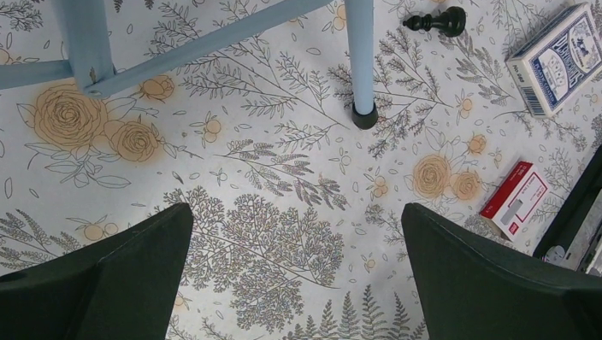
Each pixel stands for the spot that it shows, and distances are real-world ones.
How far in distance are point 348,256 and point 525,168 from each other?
0.623 ft

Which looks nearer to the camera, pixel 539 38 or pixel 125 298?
pixel 125 298

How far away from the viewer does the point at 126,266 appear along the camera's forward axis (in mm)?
93

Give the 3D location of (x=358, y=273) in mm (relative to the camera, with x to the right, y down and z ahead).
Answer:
(49, 89, 316)

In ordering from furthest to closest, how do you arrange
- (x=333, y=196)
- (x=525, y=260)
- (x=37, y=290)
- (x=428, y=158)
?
(x=428, y=158) → (x=333, y=196) → (x=525, y=260) → (x=37, y=290)

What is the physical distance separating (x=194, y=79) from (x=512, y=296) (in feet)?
0.75

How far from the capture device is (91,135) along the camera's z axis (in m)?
0.24

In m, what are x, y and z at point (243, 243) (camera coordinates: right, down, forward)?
(-0.043, 0.055, 0.280)

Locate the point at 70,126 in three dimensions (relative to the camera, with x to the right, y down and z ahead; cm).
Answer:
(-14.6, -2.8, 23.2)

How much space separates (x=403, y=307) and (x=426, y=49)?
22.9 centimetres

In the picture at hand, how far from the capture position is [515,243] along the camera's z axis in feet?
1.21

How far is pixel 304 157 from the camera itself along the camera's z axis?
0.932 feet

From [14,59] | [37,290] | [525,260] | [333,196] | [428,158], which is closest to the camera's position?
[37,290]

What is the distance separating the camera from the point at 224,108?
0.852 feet

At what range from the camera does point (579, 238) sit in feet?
1.19

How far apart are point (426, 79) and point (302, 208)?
0.15 metres

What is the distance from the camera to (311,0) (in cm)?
14.6

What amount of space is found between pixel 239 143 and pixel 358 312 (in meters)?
0.18

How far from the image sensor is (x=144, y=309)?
0.339ft

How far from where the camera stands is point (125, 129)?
24.2cm

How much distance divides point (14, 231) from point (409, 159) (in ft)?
0.95

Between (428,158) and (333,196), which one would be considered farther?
(428,158)

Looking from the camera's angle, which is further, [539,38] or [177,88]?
[539,38]
